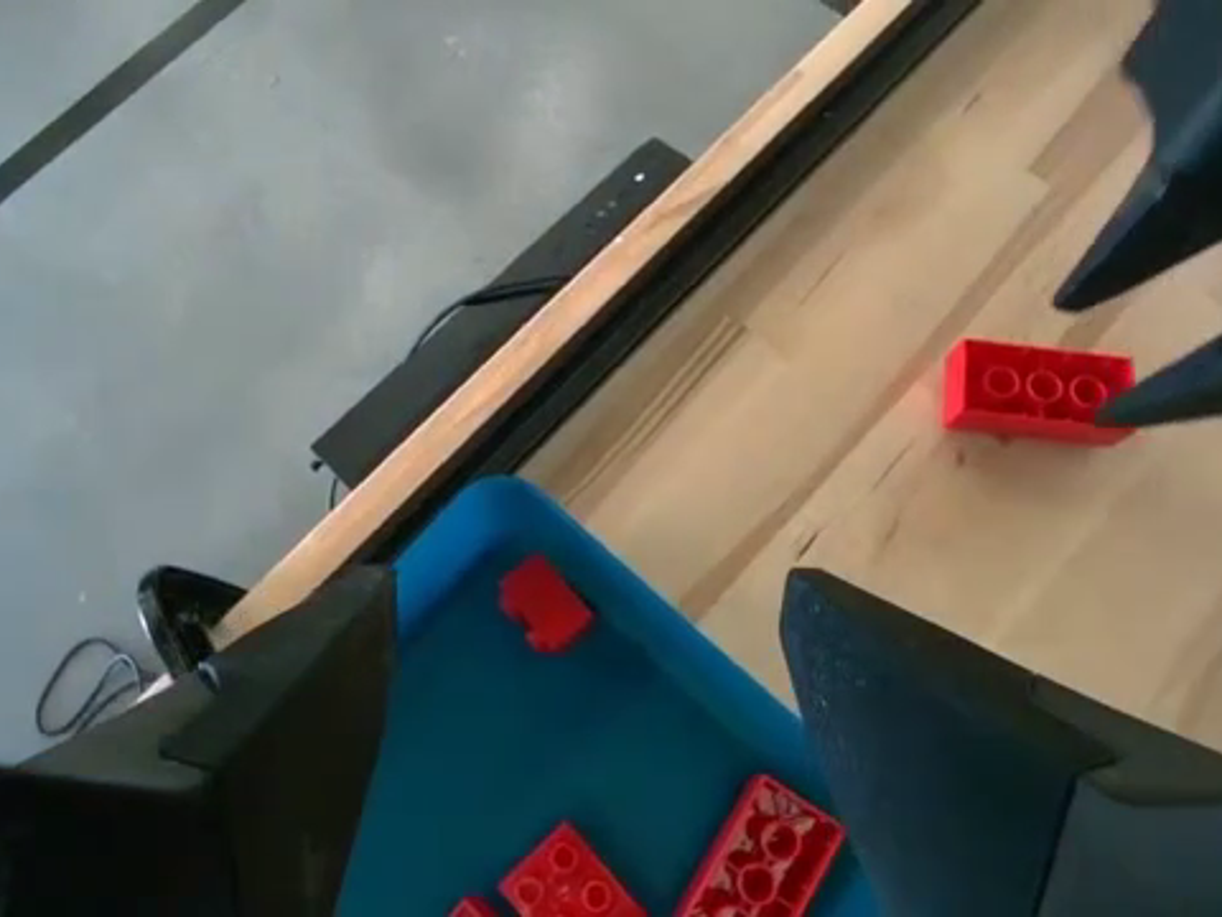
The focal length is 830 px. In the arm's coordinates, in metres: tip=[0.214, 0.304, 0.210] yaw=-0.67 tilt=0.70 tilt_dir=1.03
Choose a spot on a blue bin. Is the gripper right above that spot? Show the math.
Blue bin: at (612, 737)
Where the gripper would land: (625, 707)
Offset right in the image ~ -0.005 m
Offset up in the image ~ -0.012 m
Image right, in the arm's axes = (cos(yaw), sin(yaw)) = (cos(-0.67), sin(-0.67)) = (0.784, -0.621)
Image up, in the arm's axes = (-sin(yaw), cos(yaw)) = (0.621, 0.784)
Move = offset right * image right + offset up * image up = -0.005 * (0.784, -0.621) + (-0.012) * (0.621, 0.784) = (-0.011, -0.006) m
New position = tip + move = (0.214, 0.304) + (-0.011, -0.006) = (0.203, 0.298) m
Distance to move = sqrt((-0.011)**2 + (-0.006)**2) = 0.013 m
Lined up (within 0.02 m)? 0.013 < 0.02, so yes
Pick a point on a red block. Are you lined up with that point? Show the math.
Red block: at (1024, 390)
Where the gripper would land: (625, 707)
Offset right in the image ~ 0.162 m
Offset up in the image ~ 0.116 m
Image right, in the arm's axes = (cos(yaw), sin(yaw)) = (cos(-0.67), sin(-0.67)) = (0.784, -0.621)
Image up, in the arm's axes = (-sin(yaw), cos(yaw)) = (0.621, 0.784)
Move = offset right * image right + offset up * image up = 0.162 * (0.784, -0.621) + 0.116 * (0.621, 0.784) = (0.199, -0.010) m
New position = tip + move = (0.214, 0.304) + (0.199, -0.010) = (0.413, 0.294) m
Distance to move = sqrt(0.199**2 + (-0.010)**2) = 0.199 m
Lined up (within 0.02 m)? 0.199 >= 0.02, so no
